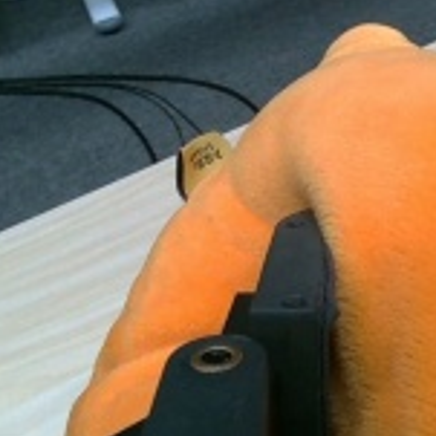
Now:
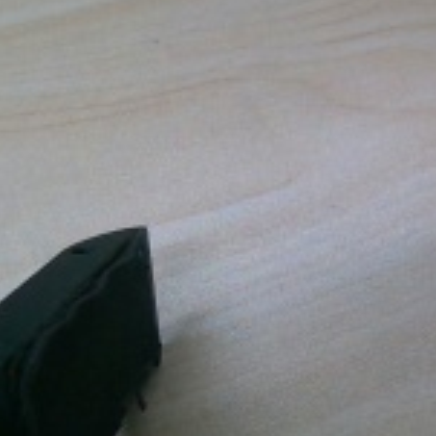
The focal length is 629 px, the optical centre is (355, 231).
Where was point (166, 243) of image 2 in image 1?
out of view
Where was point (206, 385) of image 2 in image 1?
out of view
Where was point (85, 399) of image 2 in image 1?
on the gripper
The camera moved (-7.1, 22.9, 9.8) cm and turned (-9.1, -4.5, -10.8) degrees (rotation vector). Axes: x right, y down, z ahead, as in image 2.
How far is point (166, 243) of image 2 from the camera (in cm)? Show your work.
Same point in image 1: out of view, so can't triangulate
Depth by eye: about 11.2 cm
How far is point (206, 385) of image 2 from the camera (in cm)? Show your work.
Same point in image 1: out of view, so can't triangulate
Depth by eye: about 10.0 cm
